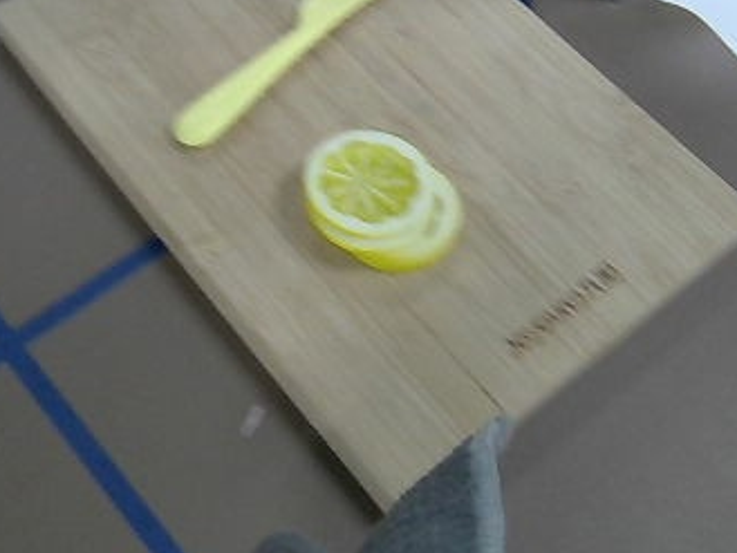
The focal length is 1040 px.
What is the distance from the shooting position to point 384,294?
465 millimetres

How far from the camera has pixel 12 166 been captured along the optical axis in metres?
0.487

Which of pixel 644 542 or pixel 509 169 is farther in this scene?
pixel 509 169

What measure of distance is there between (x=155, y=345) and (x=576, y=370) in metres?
0.187

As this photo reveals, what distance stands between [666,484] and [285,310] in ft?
0.588

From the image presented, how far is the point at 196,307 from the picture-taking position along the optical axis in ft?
1.531

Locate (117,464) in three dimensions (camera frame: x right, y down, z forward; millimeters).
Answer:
(-103, 77, 429)

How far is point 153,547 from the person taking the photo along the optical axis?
416 millimetres

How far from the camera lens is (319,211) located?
1.512 feet

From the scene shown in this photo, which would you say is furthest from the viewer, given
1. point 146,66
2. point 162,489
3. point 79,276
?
point 146,66

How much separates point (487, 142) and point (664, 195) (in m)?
0.090

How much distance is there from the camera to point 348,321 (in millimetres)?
457

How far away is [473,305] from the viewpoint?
46.9 centimetres

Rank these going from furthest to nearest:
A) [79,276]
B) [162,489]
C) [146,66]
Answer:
[146,66]
[79,276]
[162,489]

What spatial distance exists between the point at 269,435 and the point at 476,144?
0.177 metres

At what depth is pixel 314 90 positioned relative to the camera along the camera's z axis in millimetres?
514

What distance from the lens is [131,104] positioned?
1.624ft

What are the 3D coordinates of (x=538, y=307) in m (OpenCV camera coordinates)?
(0.077, 0.014, 0.474)

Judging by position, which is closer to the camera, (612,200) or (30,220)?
(30,220)

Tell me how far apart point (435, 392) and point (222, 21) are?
0.224 metres

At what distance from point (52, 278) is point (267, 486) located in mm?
135

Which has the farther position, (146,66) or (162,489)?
(146,66)

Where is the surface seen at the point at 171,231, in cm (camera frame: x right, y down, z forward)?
(-8.9, -2.0, 46.7)
